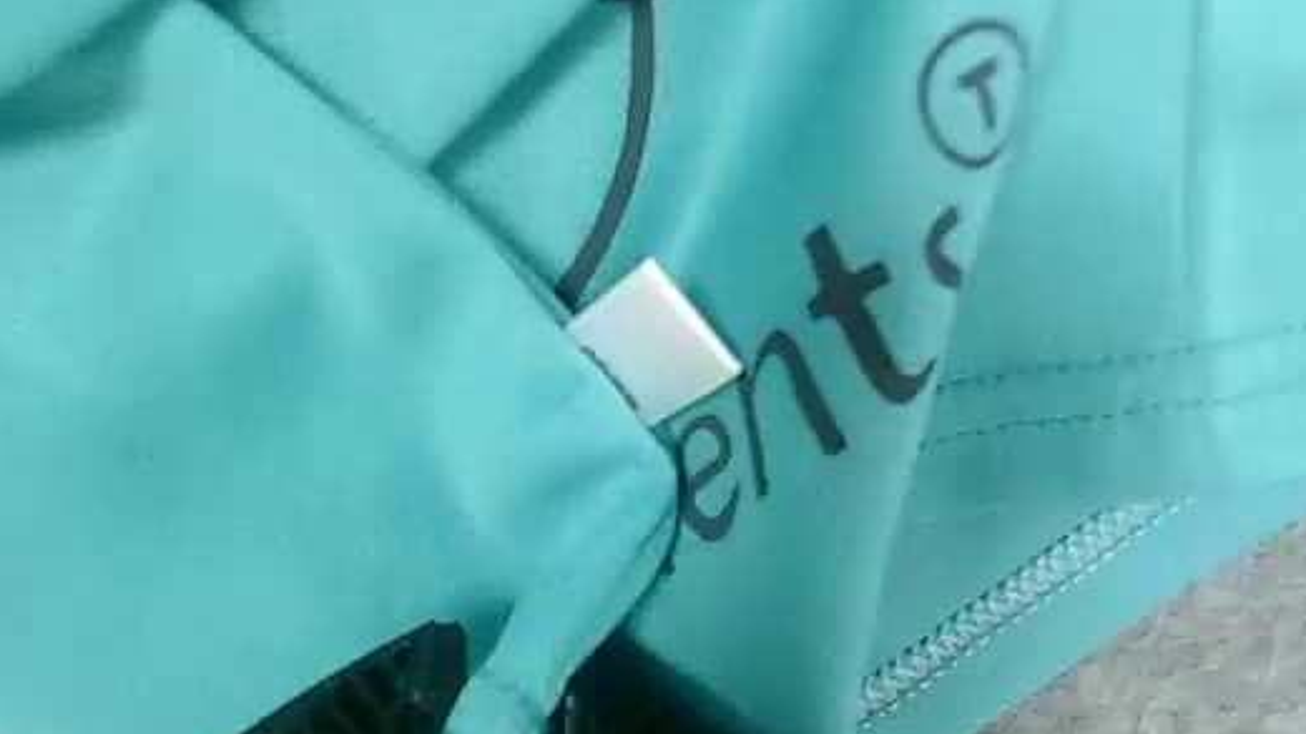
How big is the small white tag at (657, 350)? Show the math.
Physical size ~ 1.5 cm
Endpoints: (609, 291), (697, 398)
Apparent size = sqrt((697 - 609)**2 + (398 - 291)**2) = 139 px
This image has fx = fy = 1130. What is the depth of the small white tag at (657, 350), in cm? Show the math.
Depth = focal length * physical size / apparent size = 1130 * 1.5 / 139 = 12.2 cm
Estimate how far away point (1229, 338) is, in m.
0.14
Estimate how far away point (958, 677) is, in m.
0.15
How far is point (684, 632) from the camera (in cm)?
12.5
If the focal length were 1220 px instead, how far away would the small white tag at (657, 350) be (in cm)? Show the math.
Depth = focal length * physical size / apparent size = 1220 * 1.5 / 139 = 13.2 cm
